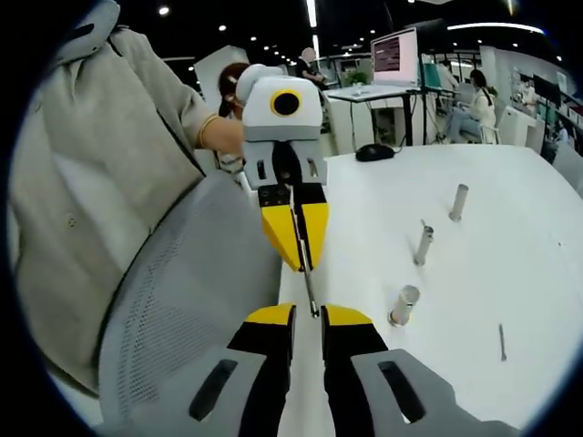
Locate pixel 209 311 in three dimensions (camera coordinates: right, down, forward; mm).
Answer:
(-114, 112, 202)

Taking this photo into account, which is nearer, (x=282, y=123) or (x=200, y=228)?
(x=282, y=123)

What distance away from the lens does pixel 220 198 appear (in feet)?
0.880

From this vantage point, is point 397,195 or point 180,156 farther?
point 397,195

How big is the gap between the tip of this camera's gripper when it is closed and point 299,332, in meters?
0.105

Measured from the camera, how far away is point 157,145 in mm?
178

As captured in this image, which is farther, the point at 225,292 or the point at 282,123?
the point at 225,292

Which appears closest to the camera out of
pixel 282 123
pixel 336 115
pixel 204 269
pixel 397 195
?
pixel 282 123

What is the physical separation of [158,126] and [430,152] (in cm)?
63.3

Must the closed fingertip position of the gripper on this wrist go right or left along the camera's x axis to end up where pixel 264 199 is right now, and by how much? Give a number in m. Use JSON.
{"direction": "left", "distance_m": 0.031}

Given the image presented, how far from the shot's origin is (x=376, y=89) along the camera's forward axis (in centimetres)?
53.4

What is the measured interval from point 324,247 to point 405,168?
0.979 ft

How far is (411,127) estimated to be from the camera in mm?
703

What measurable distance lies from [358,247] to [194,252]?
22.8 cm

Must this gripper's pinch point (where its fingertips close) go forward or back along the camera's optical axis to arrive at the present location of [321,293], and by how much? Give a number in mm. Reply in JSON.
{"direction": "forward", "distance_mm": 112}

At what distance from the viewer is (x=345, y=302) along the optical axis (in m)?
0.219

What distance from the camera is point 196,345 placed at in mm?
163

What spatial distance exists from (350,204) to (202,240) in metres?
0.264

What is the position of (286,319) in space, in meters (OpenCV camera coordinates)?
(-0.008, 0.051, 0.091)

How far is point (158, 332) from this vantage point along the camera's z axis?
13.3 centimetres

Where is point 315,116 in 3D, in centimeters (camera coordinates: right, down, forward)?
(1.3, -9.7, 15.9)

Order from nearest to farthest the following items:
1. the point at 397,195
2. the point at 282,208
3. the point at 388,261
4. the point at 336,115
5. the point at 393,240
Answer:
the point at 282,208 < the point at 388,261 < the point at 393,240 < the point at 397,195 < the point at 336,115

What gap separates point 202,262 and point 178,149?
156 mm

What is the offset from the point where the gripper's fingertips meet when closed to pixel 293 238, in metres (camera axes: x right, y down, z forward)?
(-0.009, -0.050, 0.002)

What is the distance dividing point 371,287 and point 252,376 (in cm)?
20.8

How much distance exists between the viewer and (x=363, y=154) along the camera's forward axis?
47.1cm

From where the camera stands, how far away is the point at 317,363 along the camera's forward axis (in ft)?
0.553
